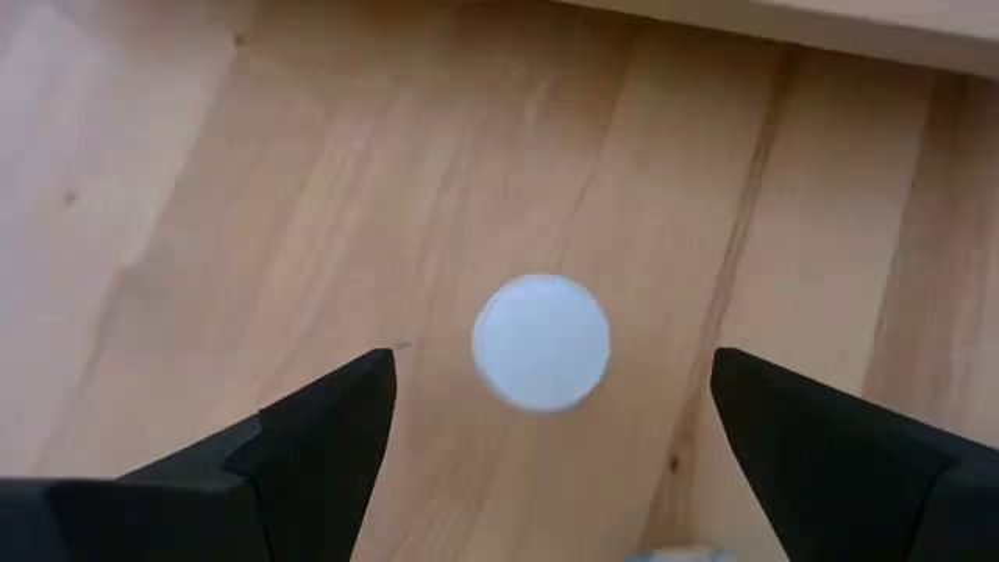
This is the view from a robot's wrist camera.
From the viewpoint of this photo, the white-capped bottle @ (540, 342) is 10.1 cm away.
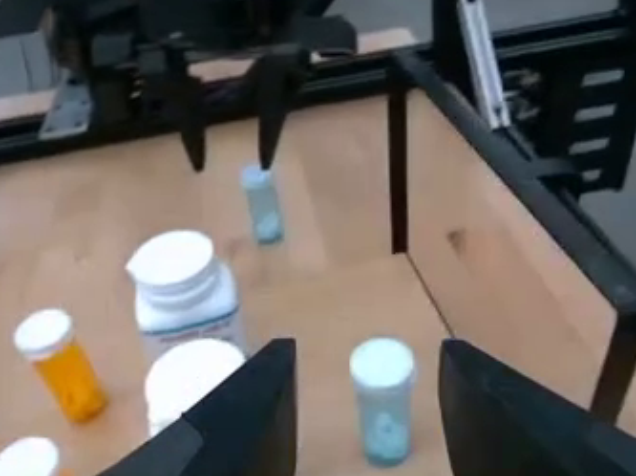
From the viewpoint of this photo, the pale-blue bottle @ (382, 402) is 25.2 cm away.
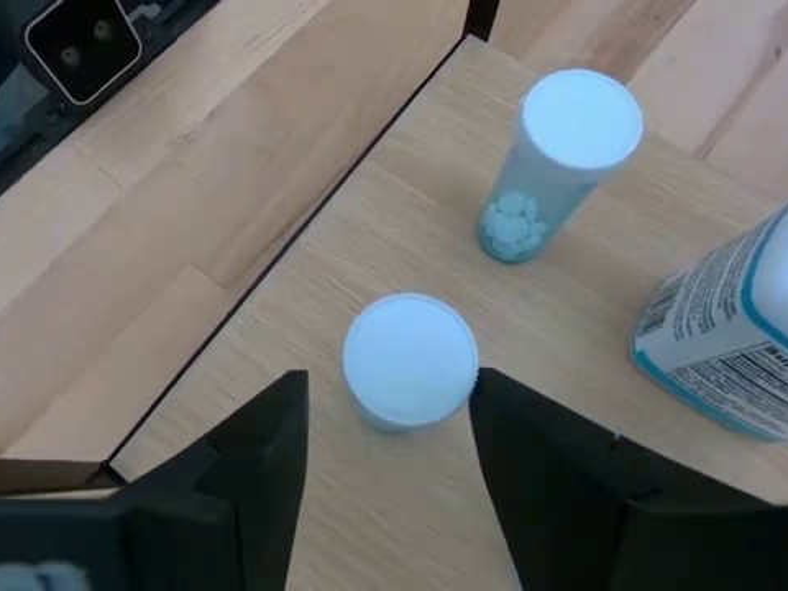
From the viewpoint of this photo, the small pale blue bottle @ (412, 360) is 10.0 cm away.
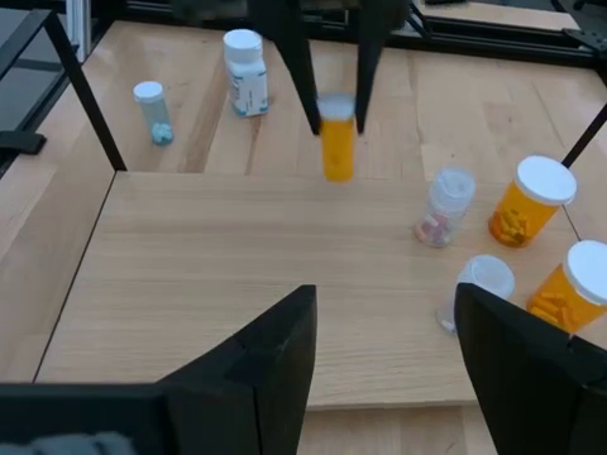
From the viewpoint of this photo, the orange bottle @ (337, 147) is 27.3 cm away.
